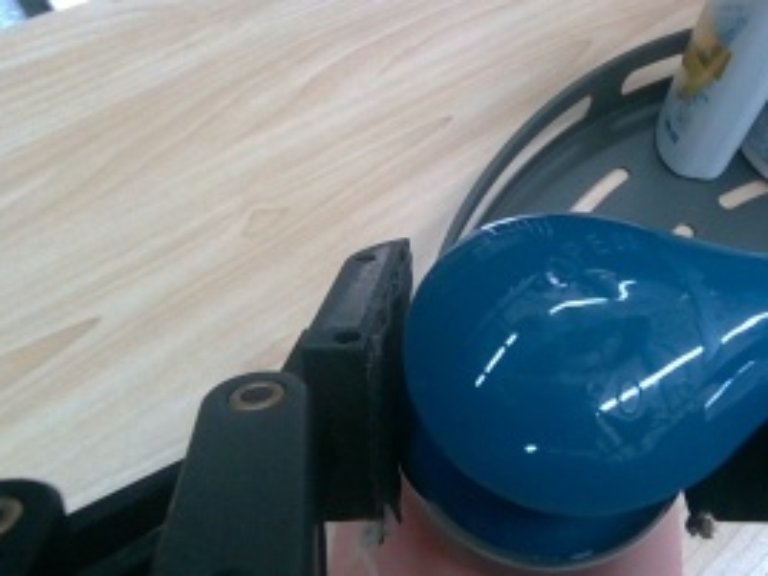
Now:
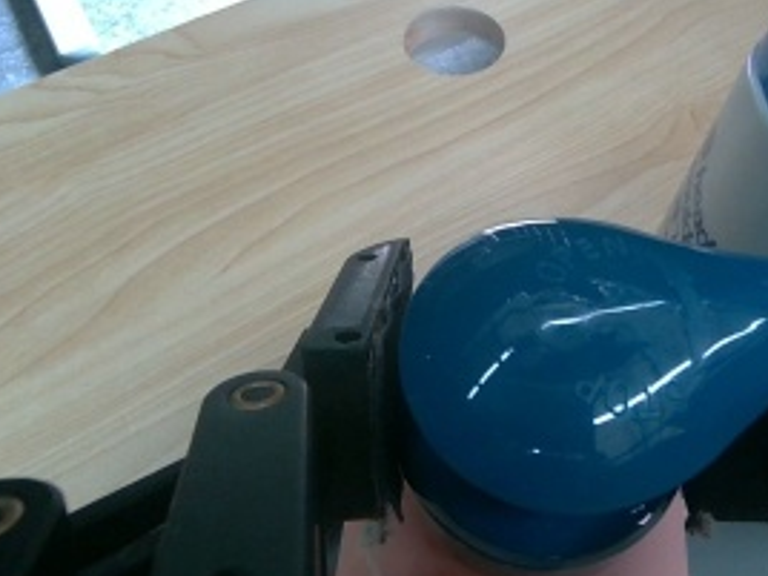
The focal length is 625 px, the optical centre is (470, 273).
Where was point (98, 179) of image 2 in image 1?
[270, 18]
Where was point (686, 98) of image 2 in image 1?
out of view
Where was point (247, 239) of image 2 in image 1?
[394, 53]
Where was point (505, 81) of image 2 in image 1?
out of view
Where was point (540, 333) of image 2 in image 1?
moved
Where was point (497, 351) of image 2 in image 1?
moved
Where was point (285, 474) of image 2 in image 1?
on the gripper
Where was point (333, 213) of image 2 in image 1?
[454, 37]
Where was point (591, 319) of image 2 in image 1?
moved
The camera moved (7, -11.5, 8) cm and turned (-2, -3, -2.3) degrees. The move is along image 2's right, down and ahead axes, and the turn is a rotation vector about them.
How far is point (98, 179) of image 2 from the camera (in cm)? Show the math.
Match in image 1: (270, 18)
Lens distortion: small
With the camera's turn undone = (270, 18) rotated by (2, 3, 2.3) degrees = (314, -11)
Shift in x = 314 - 98 = 216 px
Pixels from centre = 314 - 470 = -156 px
Depth = (focal length * move right - pixels from centre * move ahead) / shift = (625 * 7 - (-156) * 8) / 216 = (4375 - (-1248)) / 216 = 5623 / 216 = 26.0 cm
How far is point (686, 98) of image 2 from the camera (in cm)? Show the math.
Match in image 1: out of view, so can't triangulate
Estimated depth: about 29.1 cm
